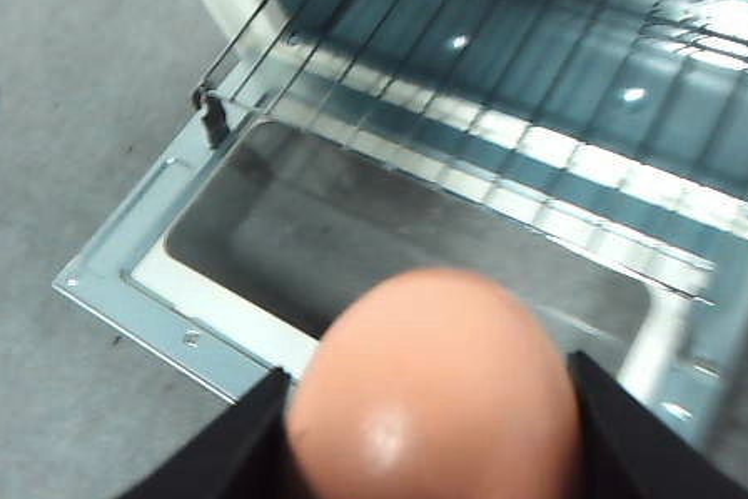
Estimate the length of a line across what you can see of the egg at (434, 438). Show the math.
True size ≈ 3.8 cm
Endpoints: (286, 438), (578, 438)
Size in pixels = 578 - 286 = 292 px
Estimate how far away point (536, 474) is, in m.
0.09
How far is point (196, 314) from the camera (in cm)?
39.4
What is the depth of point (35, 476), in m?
0.37
